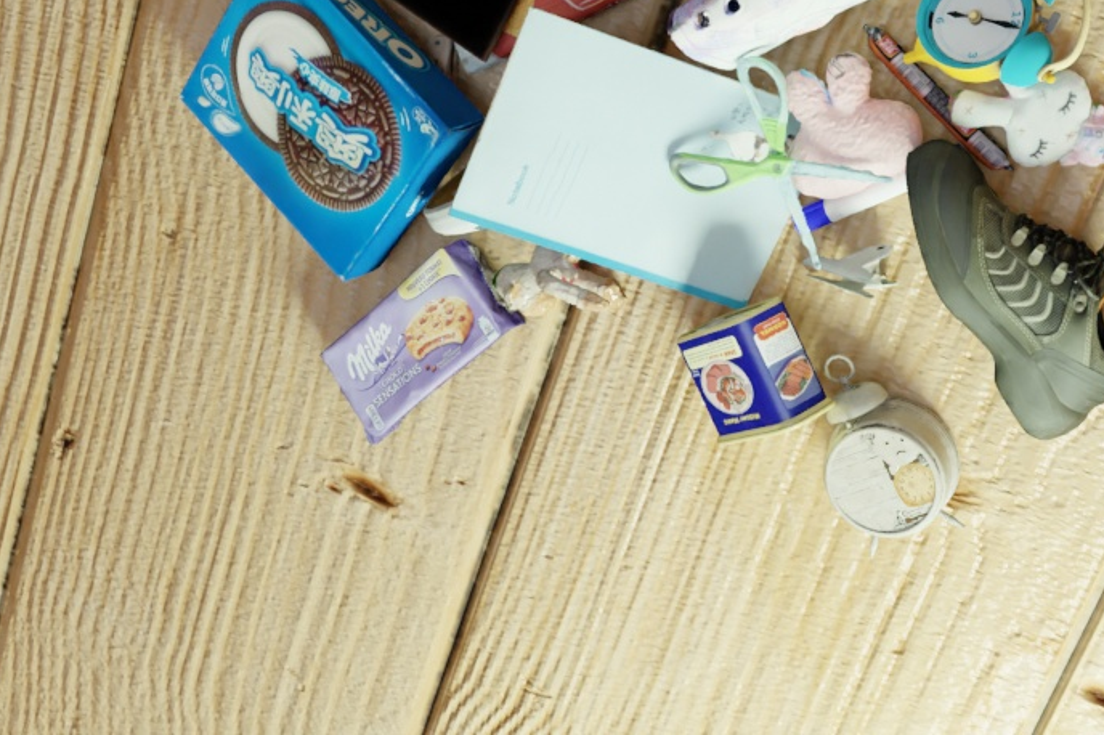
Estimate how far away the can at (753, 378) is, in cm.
115.3
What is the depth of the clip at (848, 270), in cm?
112.6
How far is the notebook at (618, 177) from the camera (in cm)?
113.6
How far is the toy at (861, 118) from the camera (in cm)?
110.6
